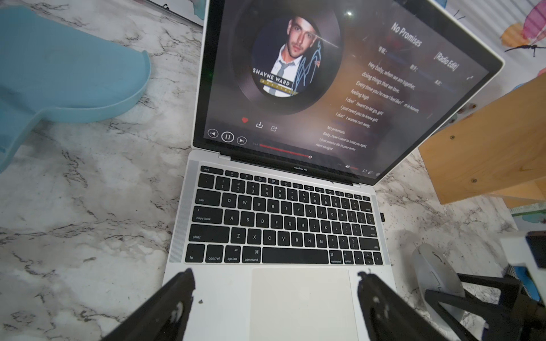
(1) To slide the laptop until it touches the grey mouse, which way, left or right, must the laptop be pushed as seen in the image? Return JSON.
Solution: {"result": "right"}
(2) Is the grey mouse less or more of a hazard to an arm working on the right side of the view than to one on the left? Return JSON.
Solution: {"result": "more"}
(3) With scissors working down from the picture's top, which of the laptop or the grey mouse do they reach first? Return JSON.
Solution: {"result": "the laptop"}
